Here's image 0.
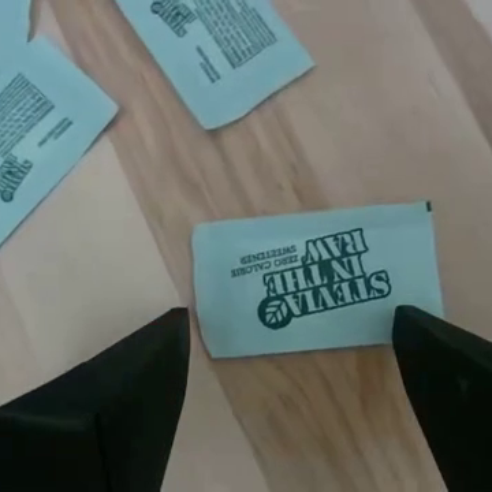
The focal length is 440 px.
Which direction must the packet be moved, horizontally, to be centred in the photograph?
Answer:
right
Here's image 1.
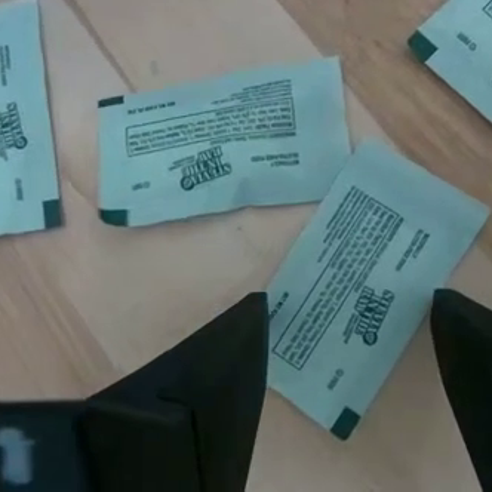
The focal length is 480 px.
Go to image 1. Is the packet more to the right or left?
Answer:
right
